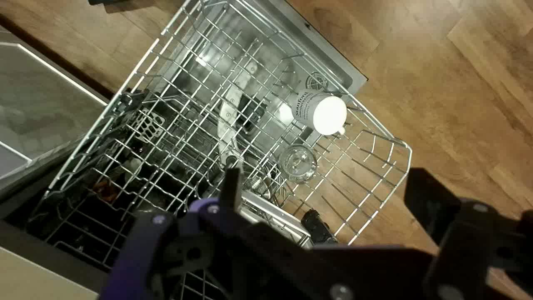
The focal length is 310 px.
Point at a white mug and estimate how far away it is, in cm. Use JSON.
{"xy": [319, 108], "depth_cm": 60.4}
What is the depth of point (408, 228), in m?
1.616
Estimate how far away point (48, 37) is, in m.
1.156
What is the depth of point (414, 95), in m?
1.389
